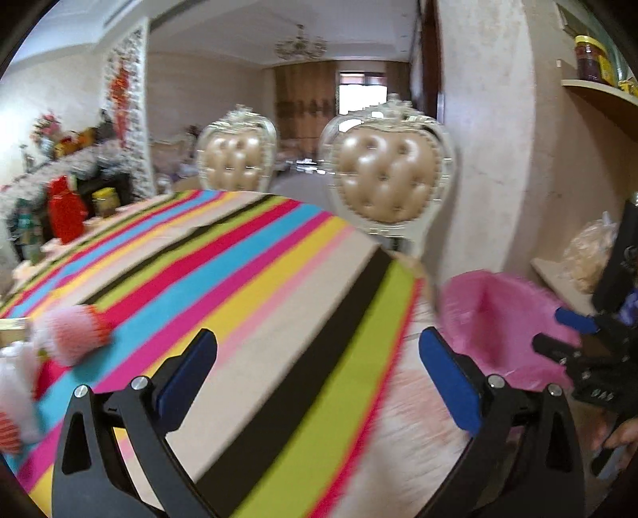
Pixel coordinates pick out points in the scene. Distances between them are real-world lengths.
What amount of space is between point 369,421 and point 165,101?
13.245 feet

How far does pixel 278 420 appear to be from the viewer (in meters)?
0.17

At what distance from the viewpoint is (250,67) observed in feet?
12.58

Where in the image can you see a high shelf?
[598,94]

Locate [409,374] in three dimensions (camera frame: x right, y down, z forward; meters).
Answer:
(0.089, 0.110, 0.210)

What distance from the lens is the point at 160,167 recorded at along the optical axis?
250.7 cm

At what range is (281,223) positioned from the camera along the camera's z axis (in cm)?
53.1

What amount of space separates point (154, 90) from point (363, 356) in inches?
156.22

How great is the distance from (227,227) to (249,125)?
0.90m

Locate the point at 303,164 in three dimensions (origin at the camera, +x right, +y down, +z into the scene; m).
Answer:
(-0.319, -2.060, 4.904)

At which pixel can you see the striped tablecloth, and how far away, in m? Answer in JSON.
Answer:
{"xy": [247, 287], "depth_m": 0.335}

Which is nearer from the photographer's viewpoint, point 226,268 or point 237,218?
point 226,268

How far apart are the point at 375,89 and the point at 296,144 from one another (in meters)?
2.14

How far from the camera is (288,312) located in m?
0.29

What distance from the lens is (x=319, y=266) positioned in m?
0.38

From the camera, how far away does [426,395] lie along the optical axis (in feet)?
0.61

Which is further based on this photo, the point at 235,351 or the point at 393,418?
the point at 235,351

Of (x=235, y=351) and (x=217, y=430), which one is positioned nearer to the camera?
(x=217, y=430)

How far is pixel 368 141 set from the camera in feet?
2.83
